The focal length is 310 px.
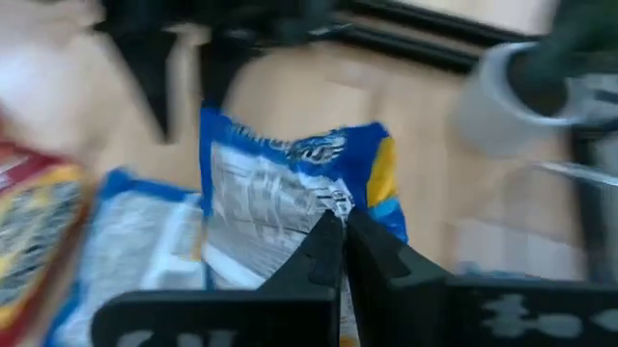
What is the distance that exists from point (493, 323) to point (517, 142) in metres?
0.330

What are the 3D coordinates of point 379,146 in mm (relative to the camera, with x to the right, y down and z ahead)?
(27, -11, 122)

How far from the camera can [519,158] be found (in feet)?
1.124

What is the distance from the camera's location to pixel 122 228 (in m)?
0.240

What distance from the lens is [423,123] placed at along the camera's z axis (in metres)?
0.349

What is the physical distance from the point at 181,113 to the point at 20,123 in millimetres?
146

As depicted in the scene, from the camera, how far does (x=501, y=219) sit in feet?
1.031

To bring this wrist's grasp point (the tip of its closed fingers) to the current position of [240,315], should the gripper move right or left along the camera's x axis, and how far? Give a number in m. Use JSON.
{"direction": "left", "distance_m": 0.019}

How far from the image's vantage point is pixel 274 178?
4.95 inches

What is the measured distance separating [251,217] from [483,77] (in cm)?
26.9

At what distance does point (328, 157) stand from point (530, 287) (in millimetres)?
90

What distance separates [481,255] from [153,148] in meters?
0.333

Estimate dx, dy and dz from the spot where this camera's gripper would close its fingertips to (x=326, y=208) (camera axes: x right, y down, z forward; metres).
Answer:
(-0.005, -0.007, 0.001)

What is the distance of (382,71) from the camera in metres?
0.370

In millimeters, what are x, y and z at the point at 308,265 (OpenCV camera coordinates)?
(0, 19, 67)

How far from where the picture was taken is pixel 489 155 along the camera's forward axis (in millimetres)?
336

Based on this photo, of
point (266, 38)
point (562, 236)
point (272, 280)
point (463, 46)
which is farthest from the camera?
point (463, 46)

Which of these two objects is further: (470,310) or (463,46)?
(463,46)

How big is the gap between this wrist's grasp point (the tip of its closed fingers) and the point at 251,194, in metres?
0.042

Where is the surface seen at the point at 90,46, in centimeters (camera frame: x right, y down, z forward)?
(-24.3, -14.1, 34.2)

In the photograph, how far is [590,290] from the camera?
0.035 meters

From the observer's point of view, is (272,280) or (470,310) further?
(272,280)

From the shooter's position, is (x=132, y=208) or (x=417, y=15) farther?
(x=417, y=15)

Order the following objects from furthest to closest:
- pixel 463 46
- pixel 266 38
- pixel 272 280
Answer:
pixel 463 46 > pixel 266 38 > pixel 272 280

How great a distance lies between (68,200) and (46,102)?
0.127 m

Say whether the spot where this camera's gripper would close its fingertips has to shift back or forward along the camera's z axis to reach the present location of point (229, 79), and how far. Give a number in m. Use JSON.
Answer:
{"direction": "forward", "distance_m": 0.120}

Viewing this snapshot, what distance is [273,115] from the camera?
333mm
